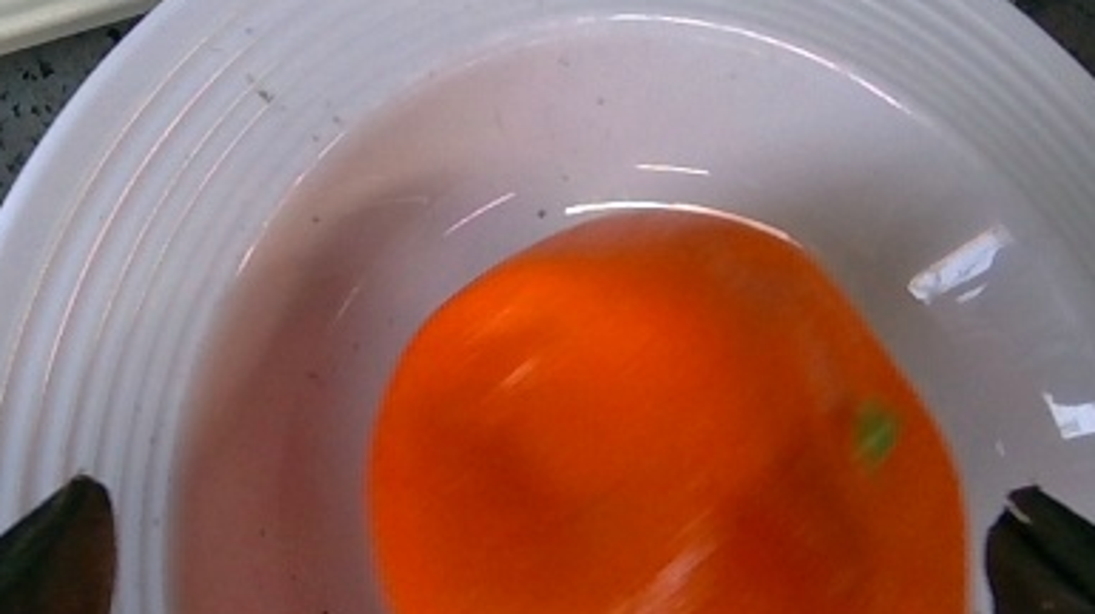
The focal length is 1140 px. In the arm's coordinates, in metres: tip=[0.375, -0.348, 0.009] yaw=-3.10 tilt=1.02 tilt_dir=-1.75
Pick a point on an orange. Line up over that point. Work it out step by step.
Orange: pixel (723, 436)
Spot straight below the gripper: (421, 582)
Offset right in the image ≈ 0.027 m
Offset up in the image ≈ 0.014 m
Image right, in the arm's axes = (cos(yaw), sin(yaw)) = (cos(-3.10), sin(-3.10)) = (-0.999, -0.042)
Image up, in the arm's axes = (-sin(yaw), cos(yaw)) = (0.042, -0.999)
Move = offset right · image right + offset up · image up = 0.027 · (-0.999, -0.042) + 0.014 · (0.042, -0.999) = (-0.026, -0.015) m
Target = tip + move = (0.375, -0.348) + (-0.026, -0.015) = (0.349, -0.363) m
Distance to move = √((-0.026)² + (-0.015)²) = 0.030 m
Lined up to begin with (within 0.02 m)? 0.030 ≥ 0.02, so no
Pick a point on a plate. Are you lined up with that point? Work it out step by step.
Plate: pixel (69, 348)
Spot straight below the gripper: (421, 582)
Offset right in the image ≈ -0.041 m
Offset up in the image ≈ 0.027 m
Image right, in the arm's axes = (cos(yaw), sin(yaw)) = (cos(-3.10), sin(-3.10)) = (-0.999, -0.042)
Image up, in the arm's axes = (-sin(yaw), cos(yaw)) = (0.042, -0.999)
Move = offset right · image right + offset up · image up = -0.041 · (-0.999, -0.042) + 0.027 · (0.042, -0.999) = (0.042, -0.025) m
Target = tip + move = (0.375, -0.348) + (0.042, -0.025) = (0.417, -0.373) m
Distance to move = √(0.042² + (-0.025)²) = 0.049 m
Lined up (within 0.02 m)? 0.049 ≥ 0.02, so no
